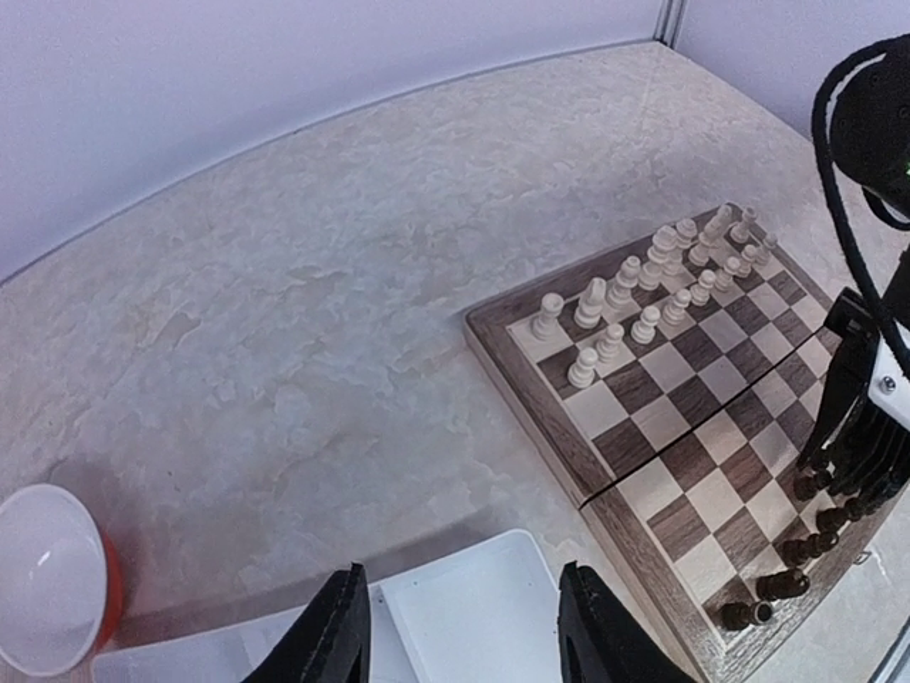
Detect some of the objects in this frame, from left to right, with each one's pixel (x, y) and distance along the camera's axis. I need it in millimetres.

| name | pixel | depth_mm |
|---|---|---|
| white chess piece | [543, 325] | 313 |
| white chess piece | [580, 374] | 295 |
| white chess piece | [592, 302] | 303 |
| white chess piece | [607, 346] | 304 |
| white chess piece | [627, 276] | 315 |
| white chess piece | [643, 330] | 316 |
| white chess piece | [649, 278] | 340 |
| white chess piece | [674, 309] | 321 |
| wooden chessboard | [680, 457] | 276 |
| white chess piece | [698, 292] | 334 |
| white chess piece | [725, 275] | 342 |
| dark brown chess piece | [734, 616] | 215 |
| white chess piece | [740, 232] | 378 |
| white chess piece | [750, 255] | 344 |
| white chess piece | [769, 244] | 374 |
| dark brown chess piece | [789, 584] | 202 |
| dark brown chess piece | [798, 552] | 228 |
| dark brown chess piece | [805, 488] | 258 |
| dark brown chess piece | [832, 520] | 236 |

